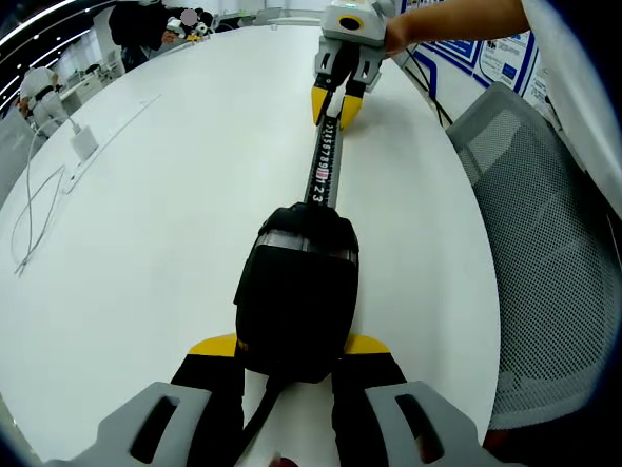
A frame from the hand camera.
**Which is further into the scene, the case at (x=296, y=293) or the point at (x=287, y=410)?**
the point at (x=287, y=410)

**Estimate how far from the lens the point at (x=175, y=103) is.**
approx. 30.4 cm

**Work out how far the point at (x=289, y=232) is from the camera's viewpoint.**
approx. 7.9 cm

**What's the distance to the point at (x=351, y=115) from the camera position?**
approx. 24.2 cm

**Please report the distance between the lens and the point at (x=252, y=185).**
approx. 20.5 cm

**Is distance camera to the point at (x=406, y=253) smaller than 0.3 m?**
yes

